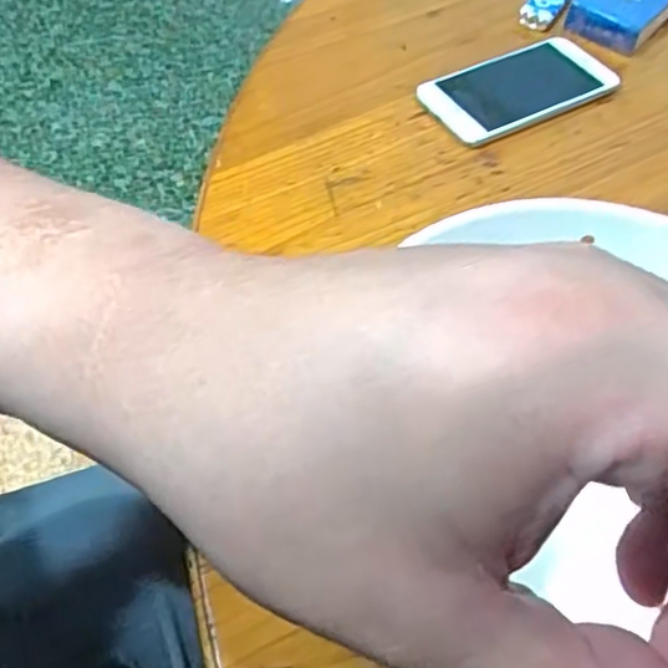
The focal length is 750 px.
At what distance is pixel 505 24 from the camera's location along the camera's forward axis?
1.815 ft

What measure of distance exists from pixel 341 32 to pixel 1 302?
0.443 metres

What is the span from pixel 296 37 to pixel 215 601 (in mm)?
397

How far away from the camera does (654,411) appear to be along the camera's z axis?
10.4cm

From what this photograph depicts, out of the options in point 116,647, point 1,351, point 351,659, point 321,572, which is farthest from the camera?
point 116,647

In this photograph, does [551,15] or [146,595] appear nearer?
[146,595]

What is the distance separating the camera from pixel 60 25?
74.04 inches

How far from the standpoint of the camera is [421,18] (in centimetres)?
55.6

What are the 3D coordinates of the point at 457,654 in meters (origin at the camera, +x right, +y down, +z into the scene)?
(0.022, 0.056, 0.134)

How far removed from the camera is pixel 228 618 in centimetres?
30.2

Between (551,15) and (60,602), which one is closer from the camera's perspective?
(60,602)

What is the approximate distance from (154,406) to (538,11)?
0.522 meters

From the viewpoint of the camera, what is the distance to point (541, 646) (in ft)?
0.440

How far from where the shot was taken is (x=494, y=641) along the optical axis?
13.3cm

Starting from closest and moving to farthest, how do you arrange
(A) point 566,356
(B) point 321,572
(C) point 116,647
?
(A) point 566,356 < (B) point 321,572 < (C) point 116,647

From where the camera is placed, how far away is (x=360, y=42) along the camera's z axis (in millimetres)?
536

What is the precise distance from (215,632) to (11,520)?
0.235 m

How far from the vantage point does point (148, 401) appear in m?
0.139

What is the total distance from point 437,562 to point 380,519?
12 mm

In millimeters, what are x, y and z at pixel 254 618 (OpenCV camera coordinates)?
(-32, 114, 303)

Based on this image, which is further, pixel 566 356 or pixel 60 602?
pixel 60 602

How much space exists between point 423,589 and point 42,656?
1.274ft

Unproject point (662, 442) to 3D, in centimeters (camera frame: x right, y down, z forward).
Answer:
(4.5, 1.5, 10.5)
